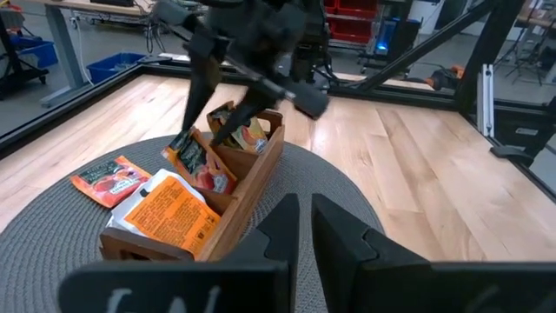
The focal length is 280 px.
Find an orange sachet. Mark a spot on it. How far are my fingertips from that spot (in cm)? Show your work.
Where the fingertips would meet: at (306, 208), depth ≈ 11.0 cm
Orange sachet: at (109, 181), depth ≈ 32.0 cm
Ahead = object depth - fingertip depth = 32.0 - 11.0 = 21.0 cm
Right of the fingertips ≈ -20.7 cm
Down from the fingertips ≈ 0.7 cm
Total distance = √(ahead² + right² + down²) = √(21.0² + (-20.7)² + 0.7²) = 29.5 cm
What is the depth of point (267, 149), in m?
0.33
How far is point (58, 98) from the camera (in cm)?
226.1
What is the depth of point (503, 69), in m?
3.90
